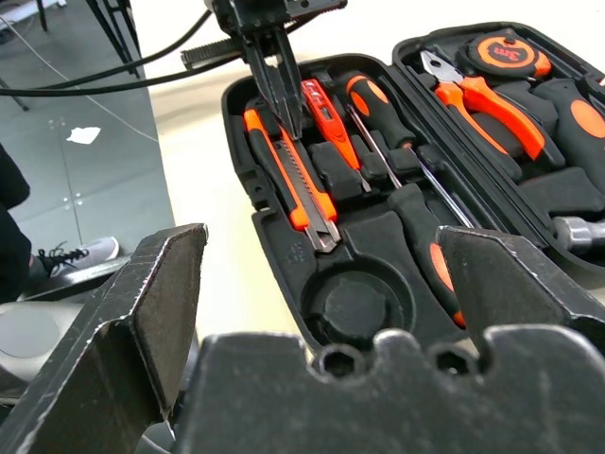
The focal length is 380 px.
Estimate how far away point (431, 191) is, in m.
0.24
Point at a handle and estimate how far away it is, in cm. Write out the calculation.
Location: (371, 101)
Endpoints: (365, 121), (390, 103)
Span in the image = √((390 − 365)² + (121 − 103)²) = 31 px
True span ≈ 2.2 cm
Distance = focal length × true span / span in the image = 380 × 2.2 / 31 = 27.0 cm
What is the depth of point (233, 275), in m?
0.23
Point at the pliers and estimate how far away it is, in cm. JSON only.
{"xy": [460, 92], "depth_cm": 27.7}
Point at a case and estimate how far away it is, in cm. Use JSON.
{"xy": [355, 290], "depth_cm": 20.2}
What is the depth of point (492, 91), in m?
0.27
